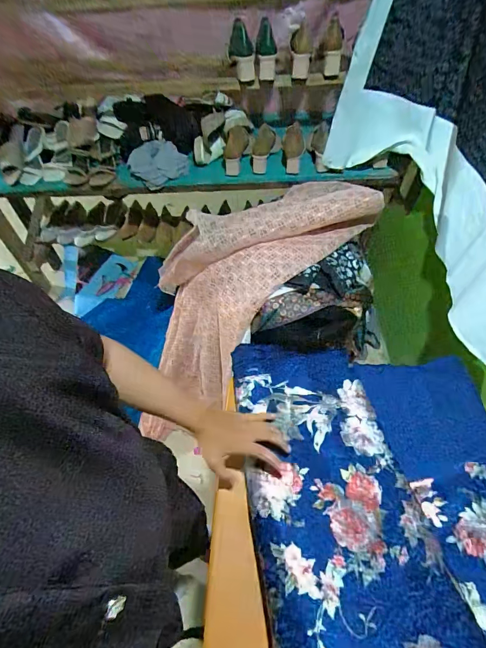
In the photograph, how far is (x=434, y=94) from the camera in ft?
3.052

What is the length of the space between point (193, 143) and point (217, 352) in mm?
717

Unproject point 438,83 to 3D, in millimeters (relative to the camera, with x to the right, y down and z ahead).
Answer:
(509, -626, 904)

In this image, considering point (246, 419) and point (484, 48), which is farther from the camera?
point (484, 48)

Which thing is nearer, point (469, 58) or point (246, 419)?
point (246, 419)

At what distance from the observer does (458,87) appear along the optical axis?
2.800 feet

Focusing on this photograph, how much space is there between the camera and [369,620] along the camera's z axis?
0.427m

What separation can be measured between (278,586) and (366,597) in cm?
11.2

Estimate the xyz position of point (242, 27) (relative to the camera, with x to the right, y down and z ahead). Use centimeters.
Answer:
(-0.1, -81.0, 94.8)

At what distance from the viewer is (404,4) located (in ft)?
2.460

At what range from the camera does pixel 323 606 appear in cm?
43.3

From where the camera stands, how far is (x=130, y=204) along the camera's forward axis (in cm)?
169.1

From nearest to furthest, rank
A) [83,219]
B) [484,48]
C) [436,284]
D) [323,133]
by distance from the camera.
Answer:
[484,48] → [323,133] → [436,284] → [83,219]

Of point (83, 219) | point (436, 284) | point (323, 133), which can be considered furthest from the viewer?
point (83, 219)

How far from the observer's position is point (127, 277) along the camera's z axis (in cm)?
166.8

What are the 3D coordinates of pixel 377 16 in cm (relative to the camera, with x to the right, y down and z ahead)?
(30.8, -70.3, 79.2)

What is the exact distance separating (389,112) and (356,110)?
93mm

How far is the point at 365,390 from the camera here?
2.110 ft

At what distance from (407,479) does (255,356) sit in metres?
0.323

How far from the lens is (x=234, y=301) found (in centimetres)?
94.2

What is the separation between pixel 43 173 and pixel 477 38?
4.107ft

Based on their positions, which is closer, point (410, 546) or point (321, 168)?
point (410, 546)

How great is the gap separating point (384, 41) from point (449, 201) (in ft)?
1.402
